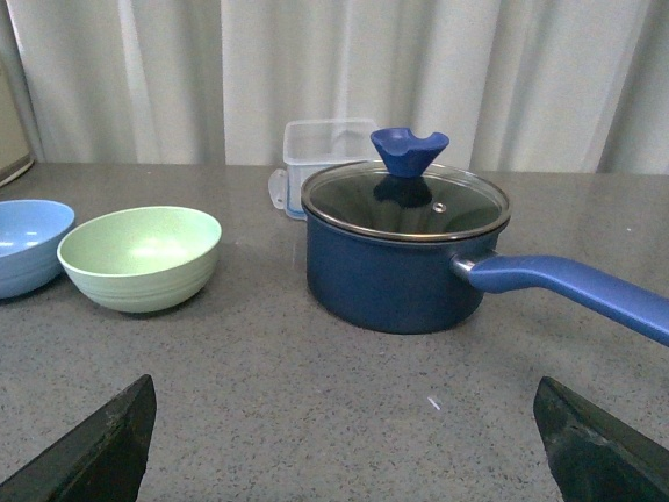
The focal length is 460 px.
I need to center on the green bowl at (141, 258). Shift left or right? -> left
How far is the fingertip position from the blue bowl at (7, 256)? Roughly is fine. Spell it out. -> thirty-six centimetres
Does the TCP fall short of the green bowl at (141, 258) after 60 centimetres along its heading? Return a boolean. -> false
